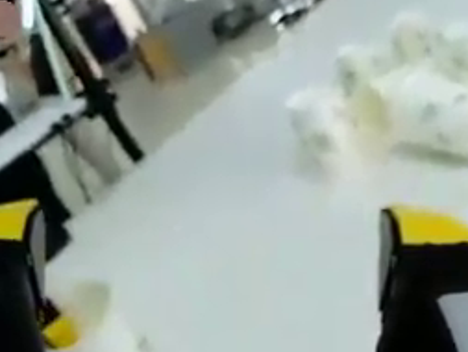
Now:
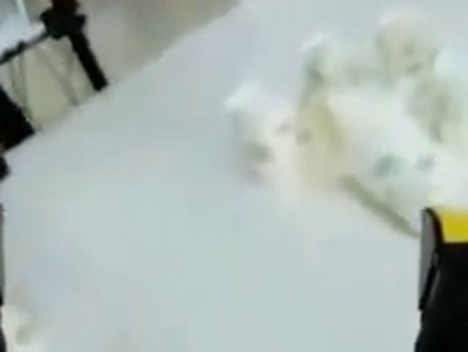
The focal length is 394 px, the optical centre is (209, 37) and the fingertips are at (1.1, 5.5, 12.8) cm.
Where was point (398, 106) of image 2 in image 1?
[425, 72]
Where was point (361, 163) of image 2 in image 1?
[407, 124]
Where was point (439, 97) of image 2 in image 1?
[455, 55]
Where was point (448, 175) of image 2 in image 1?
out of view
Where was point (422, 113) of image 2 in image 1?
[447, 70]
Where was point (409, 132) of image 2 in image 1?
[441, 83]
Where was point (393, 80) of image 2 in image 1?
[414, 62]
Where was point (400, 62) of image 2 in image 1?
[415, 47]
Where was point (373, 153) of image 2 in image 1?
[415, 109]
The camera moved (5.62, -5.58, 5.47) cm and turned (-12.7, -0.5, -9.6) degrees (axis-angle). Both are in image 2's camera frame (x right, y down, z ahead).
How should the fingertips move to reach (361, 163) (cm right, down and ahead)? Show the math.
Match in image 1: (407, 124)
Lens distortion: significant, but it mostly cancels in the depth
Without the rotation = (407, 124) rotated by (12.7, 0.5, 9.6) degrees = (395, 67)
Parallax in y = 67 - 163 = -96 px
Pixels from centre = 67 - 37 = 30 px
Depth = (focal length * move down - pixels from centre * move ahead) / parallax = (394 * (-5.58) - 30 * 5.47) / (-96) = (-2198.52 - 164.1) / (-96) = -2362.62 / (-96) = 24.6 cm
Right of the camera ~ 10.4 cm
Down from the camera ~ 8.7 cm
From the fingertips = (right, down, depth) - fingertips = (10.4, 8.7, 24.6) - (1.1, 5.5, 12.8) = (9.3, 3.2, 11.8) cm
Between the fingers? no
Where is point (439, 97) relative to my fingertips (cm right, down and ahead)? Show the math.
Match in image 1: (455, 55)
Lens distortion: significant, but it mostly cancels in the depth
Without the rotation = (455, 55) rotated by (12.7, 0.5, 9.6) degrees = (461, 9)
Parallax in y = 9 - 97 = -88 px
Pixels from centre = 9 - 37 = -28 px
Depth = (focal length * move down - pixels from centre * move ahead) / parallax = (394 * (-5.58) - (-28) * 5.47) / (-88) = (-2198.52 - (-153.16)) / (-88) = -2045.36 / (-88) = 23.2 cm
Right of the camera ~ 15.5 cm
Down from the camera ~ 4.0 cm
From the fingertips = (right, down, depth) - fingertips = (15.5, 4.0, 23.2) - (1.1, 5.5, 12.8) = (14.4, -1.5, 10.4) cm
Between the fingers? no
